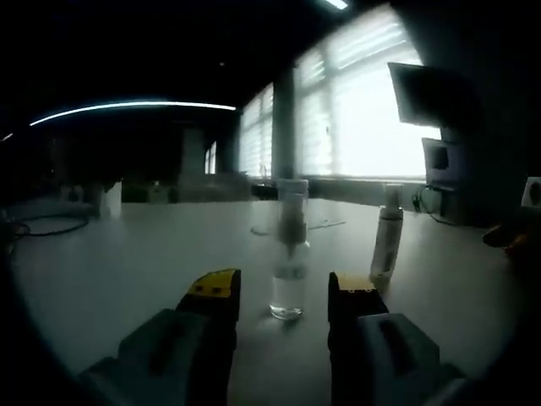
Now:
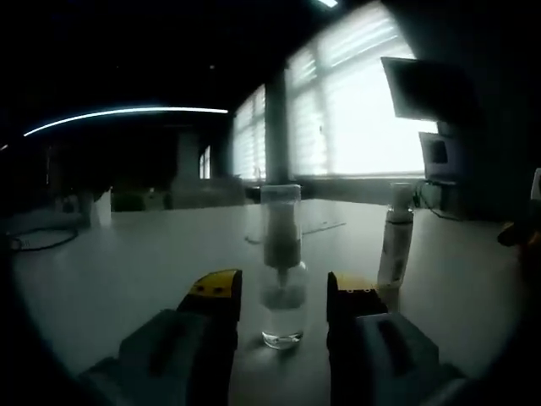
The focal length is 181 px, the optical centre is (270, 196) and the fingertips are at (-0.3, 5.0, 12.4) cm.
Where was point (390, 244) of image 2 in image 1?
[383, 237]
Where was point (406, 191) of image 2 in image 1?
[398, 190]
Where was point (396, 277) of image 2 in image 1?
[387, 268]
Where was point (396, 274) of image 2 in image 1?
[387, 265]
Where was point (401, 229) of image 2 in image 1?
[392, 225]
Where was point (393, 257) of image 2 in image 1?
[385, 249]
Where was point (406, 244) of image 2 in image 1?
[396, 238]
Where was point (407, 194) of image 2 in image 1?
[398, 195]
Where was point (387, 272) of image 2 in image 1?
[379, 263]
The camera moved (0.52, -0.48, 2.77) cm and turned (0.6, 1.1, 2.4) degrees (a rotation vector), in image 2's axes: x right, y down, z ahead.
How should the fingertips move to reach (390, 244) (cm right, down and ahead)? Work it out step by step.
Match in image 1: (383, 237)
Lens distortion: too large to triangulate
Depth ≈ 15.2 cm
Right of the camera ≈ 12.4 cm
Down from the camera ≈ 4.9 cm
From the fingertips = (right, down, depth) - fingertips = (12.4, 4.9, 15.2) - (-0.3, 5.0, 12.4) = (12.7, -0.1, 2.8) cm
Between the fingers? no
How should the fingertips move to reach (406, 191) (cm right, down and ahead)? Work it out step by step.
Match in image 1: (398, 190)
Lens distortion: too large to triangulate
Depth ≈ 14.6 cm
Right of the camera ≈ 13.8 cm
Down from the camera ≈ -0.5 cm
From the fingertips = (right, down, depth) - fingertips = (13.8, -0.5, 14.6) - (-0.3, 5.0, 12.4) = (14.1, -5.5, 2.2) cm
Between the fingers? no
